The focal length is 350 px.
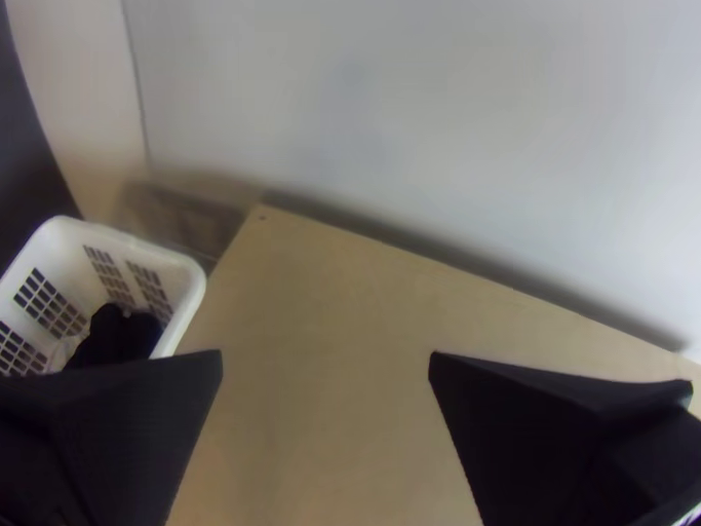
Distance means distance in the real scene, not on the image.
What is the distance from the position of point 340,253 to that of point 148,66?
0.529 metres

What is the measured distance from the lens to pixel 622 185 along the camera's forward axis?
0.433 m

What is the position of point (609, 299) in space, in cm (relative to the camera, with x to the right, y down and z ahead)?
(55.2, 7.3, 60.4)

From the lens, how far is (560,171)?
46.5cm

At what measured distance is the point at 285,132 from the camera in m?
0.576

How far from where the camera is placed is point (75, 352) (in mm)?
526

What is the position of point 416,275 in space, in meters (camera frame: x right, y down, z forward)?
(0.097, 0.019, 0.518)

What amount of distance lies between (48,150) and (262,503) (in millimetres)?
1283

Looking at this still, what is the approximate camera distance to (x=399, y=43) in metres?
0.410

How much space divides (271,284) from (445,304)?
9.75 inches

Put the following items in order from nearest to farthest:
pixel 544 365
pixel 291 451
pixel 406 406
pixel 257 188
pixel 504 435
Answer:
1. pixel 504 435
2. pixel 291 451
3. pixel 406 406
4. pixel 544 365
5. pixel 257 188

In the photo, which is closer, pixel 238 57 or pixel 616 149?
pixel 616 149

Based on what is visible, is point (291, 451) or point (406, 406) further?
point (406, 406)

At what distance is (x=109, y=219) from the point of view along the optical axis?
1029 millimetres

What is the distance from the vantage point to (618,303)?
60.1 cm

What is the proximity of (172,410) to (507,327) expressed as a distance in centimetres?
50.3

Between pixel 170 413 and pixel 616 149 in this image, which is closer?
pixel 170 413

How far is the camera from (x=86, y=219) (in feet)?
3.678

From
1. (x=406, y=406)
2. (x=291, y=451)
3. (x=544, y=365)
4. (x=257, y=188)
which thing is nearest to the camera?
(x=291, y=451)

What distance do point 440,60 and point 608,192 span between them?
0.335 metres

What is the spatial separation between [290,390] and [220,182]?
20.24 inches

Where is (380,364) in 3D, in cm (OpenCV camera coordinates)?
(3.8, 12.5, 42.7)

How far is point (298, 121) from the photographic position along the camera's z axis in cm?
55.4
